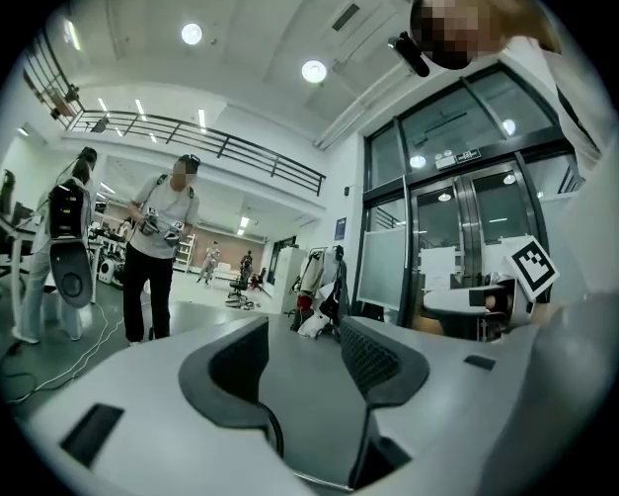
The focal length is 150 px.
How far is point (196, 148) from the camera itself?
2447 millimetres

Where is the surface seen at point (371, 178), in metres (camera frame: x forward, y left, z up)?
(3.075, -1.413, 1.576)

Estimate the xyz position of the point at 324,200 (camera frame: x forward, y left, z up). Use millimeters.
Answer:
(3766, -385, 1244)

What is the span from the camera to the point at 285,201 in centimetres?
324.6

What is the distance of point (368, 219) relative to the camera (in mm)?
2909

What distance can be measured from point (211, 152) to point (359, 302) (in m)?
4.43

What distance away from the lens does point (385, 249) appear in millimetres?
2384

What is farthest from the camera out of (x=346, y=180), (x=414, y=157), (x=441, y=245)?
(x=346, y=180)

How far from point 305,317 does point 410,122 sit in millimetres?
4396

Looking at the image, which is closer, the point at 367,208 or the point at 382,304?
the point at 382,304

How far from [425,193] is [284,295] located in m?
3.52

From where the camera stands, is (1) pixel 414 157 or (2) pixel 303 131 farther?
(2) pixel 303 131

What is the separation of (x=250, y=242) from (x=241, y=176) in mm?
4751

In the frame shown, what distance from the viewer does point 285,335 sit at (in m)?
2.11

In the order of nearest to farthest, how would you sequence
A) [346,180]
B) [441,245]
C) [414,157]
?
1. [441,245]
2. [414,157]
3. [346,180]

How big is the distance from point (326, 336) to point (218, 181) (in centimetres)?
353.3

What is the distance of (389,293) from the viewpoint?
2.15 m

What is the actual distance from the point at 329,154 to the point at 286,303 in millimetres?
4422

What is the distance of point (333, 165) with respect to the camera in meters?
3.80

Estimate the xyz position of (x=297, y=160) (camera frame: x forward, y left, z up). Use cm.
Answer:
(367.6, 31.4, 235.3)

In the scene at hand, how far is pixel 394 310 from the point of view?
206.4 cm

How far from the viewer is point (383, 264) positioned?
2.37 m

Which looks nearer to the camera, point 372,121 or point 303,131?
point 372,121
